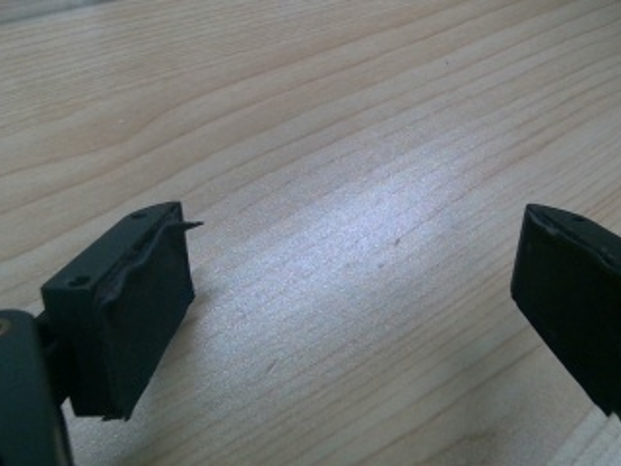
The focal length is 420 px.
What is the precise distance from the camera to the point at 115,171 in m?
0.13

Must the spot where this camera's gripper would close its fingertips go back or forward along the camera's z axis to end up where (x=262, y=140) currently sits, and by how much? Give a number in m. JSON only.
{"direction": "forward", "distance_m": 0.027}

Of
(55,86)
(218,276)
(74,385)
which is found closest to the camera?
(74,385)

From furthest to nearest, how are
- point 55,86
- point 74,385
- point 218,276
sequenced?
point 55,86, point 218,276, point 74,385

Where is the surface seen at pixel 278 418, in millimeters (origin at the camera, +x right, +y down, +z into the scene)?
(-8, 45, 102)

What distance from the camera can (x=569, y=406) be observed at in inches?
4.34

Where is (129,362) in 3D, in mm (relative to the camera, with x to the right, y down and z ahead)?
(-31, 22, 73)

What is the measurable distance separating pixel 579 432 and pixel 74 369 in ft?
0.39

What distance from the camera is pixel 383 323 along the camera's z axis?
115mm

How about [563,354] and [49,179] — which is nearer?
[563,354]

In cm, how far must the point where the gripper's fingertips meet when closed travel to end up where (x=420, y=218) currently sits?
3.0

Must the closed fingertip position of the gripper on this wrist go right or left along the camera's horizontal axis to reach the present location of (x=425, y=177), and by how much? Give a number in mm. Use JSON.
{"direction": "right", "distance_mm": 24}

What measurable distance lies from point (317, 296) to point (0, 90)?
118 mm

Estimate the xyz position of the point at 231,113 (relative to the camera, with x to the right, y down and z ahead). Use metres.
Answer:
(-0.026, -0.040, 0.141)

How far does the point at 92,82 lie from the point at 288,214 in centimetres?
7.9

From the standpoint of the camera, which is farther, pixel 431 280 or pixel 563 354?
pixel 431 280

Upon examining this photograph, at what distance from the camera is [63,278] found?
0.07m

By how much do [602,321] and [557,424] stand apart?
0.170 ft

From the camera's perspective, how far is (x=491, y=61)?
169mm

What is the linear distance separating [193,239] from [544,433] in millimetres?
107

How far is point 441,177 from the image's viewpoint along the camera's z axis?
0.14 metres

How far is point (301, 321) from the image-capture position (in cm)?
11.3

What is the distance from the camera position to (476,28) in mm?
177

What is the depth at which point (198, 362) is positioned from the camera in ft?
0.35

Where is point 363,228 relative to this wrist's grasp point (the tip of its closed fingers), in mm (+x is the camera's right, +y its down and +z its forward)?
(2, -4, 17)

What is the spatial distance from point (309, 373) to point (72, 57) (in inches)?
5.09

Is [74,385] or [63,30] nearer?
[74,385]
